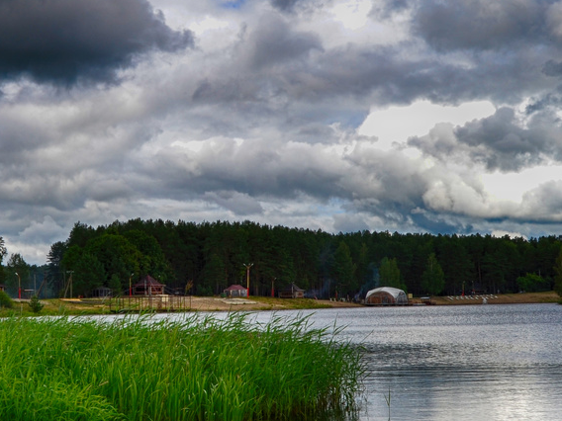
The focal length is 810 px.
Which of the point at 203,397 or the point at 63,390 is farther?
the point at 203,397

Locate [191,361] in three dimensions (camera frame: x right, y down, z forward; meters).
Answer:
(-2.03, 3.41, 18.07)

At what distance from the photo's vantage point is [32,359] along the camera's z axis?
49.4ft

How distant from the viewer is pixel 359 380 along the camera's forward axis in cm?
2743

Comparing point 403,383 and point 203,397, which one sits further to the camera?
point 403,383

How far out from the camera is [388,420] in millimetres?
20121

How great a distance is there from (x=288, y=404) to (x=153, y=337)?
358 cm

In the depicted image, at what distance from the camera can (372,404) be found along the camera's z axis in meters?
23.0

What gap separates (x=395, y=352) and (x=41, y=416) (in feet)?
105

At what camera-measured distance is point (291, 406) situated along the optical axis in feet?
65.6

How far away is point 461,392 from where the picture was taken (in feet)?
86.1

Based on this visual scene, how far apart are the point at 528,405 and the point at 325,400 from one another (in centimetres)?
578

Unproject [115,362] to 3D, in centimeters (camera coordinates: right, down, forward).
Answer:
(-336, 311, 1605)

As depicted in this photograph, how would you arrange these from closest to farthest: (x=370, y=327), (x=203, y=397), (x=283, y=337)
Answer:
(x=203, y=397) < (x=283, y=337) < (x=370, y=327)

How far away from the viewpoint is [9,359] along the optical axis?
14478 millimetres

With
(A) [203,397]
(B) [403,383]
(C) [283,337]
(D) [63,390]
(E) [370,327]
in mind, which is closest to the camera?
(D) [63,390]

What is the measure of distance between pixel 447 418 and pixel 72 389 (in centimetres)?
1021

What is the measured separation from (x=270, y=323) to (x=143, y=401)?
8.95 metres

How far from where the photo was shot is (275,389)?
1940 centimetres

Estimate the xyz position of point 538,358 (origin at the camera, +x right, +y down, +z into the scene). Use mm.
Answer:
(11350, 6780, 39643)

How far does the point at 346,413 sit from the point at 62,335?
778 cm

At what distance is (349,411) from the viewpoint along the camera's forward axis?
21.4m

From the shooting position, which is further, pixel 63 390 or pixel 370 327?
pixel 370 327
